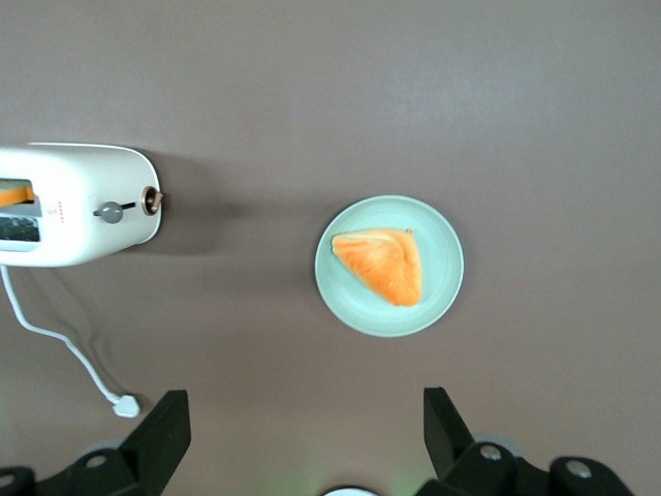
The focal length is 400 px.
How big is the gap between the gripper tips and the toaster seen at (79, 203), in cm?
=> 38.1 centimetres
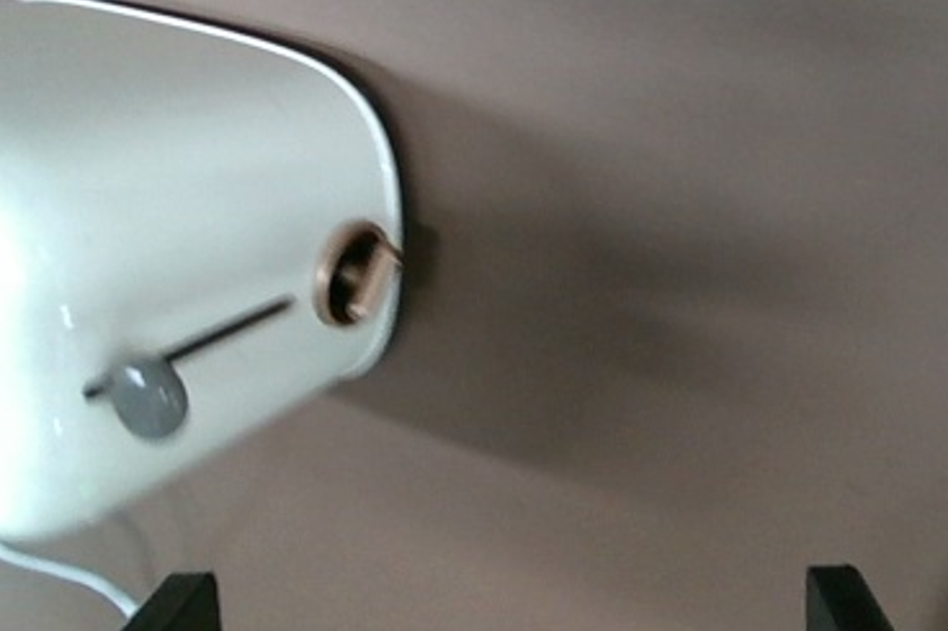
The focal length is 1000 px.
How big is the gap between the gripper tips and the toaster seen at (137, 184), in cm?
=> 18.2 centimetres
